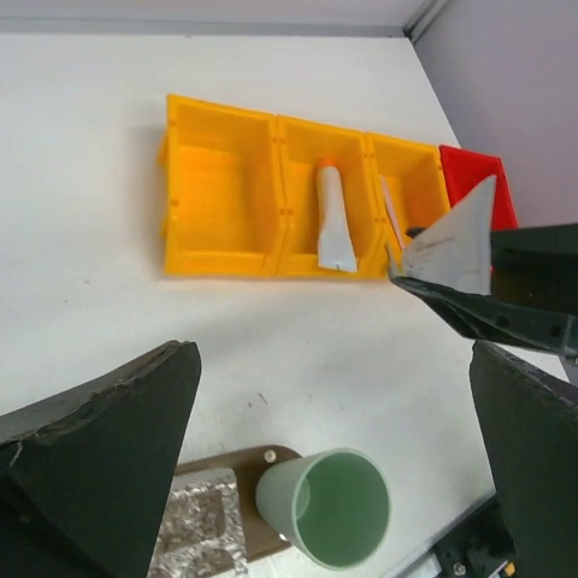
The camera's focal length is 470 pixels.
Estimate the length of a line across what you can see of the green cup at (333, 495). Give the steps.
Real span ≈ 8.6 cm
Edges: (294, 543), (365, 457)
Apparent span = √((365 − 294)² + (543 − 457)²) = 112 px
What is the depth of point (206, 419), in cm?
48.2
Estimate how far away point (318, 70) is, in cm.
69.9
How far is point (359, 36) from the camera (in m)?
0.772
